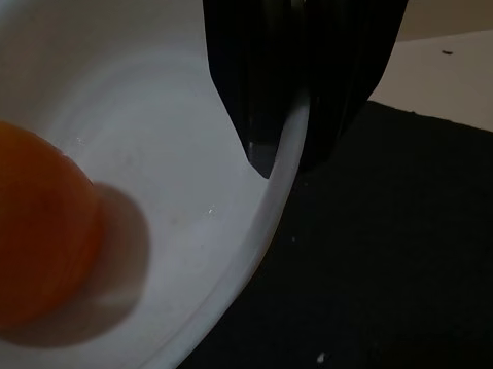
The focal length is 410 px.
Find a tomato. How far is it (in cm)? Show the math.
Pixel: (13, 227)
Edges: (11, 125), (11, 326)
Size in pixels = 326 - 125 = 201 px
True size ≈ 6.1 cm
Distance from the camera = focal length · true size / size in pixels = 410 · 6.1 / 201 = 12.4 cm
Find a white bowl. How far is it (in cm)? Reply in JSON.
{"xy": [86, 57], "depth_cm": 16.4}
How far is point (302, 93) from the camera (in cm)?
7.7
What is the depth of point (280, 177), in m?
0.076
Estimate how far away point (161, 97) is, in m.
0.154
